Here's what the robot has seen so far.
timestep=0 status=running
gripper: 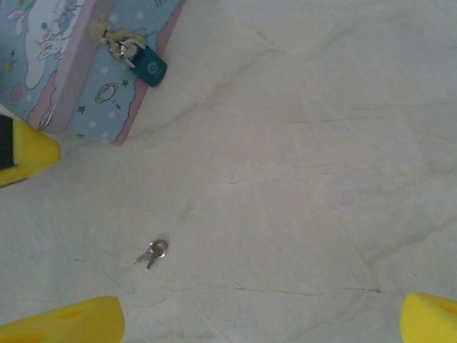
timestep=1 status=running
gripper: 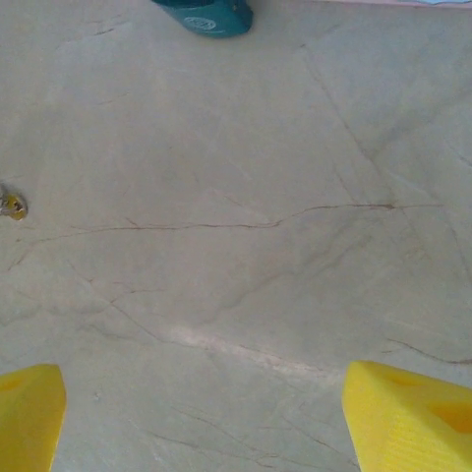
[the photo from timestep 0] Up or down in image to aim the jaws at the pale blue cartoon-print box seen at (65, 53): Up.
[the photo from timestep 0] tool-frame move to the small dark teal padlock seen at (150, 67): Left by 93 mm; up by 48 mm; forward by 223 mm.
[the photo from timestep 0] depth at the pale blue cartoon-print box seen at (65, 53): 228 mm.
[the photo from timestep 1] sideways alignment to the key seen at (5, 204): Left by 100 mm.
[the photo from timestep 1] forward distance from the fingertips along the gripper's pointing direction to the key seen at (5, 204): 117 mm.
